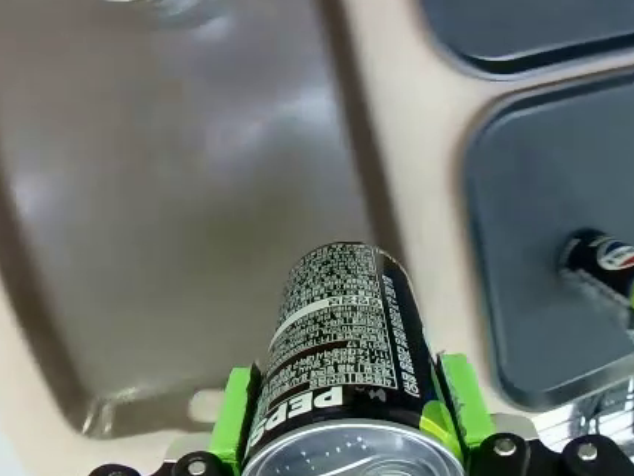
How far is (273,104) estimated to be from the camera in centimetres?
34.7

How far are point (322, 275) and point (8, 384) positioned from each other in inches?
14.49

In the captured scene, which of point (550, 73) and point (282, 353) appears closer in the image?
point (282, 353)

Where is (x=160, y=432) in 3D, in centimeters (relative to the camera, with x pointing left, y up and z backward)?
(12.1, -15.1, -38.8)

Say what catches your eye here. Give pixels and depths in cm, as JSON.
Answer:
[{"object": "brown tray", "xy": [28, 251], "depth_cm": 36.7}, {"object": "Pepsi can", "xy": [339, 325], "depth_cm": 14.5}]

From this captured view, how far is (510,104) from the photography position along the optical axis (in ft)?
1.160

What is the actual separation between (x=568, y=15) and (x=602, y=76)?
53 millimetres

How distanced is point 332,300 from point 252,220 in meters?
0.217

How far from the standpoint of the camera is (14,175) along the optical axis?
0.351 meters

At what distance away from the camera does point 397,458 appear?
0.336 ft

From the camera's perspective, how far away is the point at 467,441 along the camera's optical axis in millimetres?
110

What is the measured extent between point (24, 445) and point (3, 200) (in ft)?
0.759

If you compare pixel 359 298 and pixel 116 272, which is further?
pixel 116 272

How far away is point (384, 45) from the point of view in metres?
0.342

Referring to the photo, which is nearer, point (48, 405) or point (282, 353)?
point (282, 353)

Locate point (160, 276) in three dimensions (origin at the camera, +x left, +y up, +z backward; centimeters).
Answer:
(11.2, -2.8, -37.6)

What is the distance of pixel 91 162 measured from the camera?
35.1 cm

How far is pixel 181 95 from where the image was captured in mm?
343
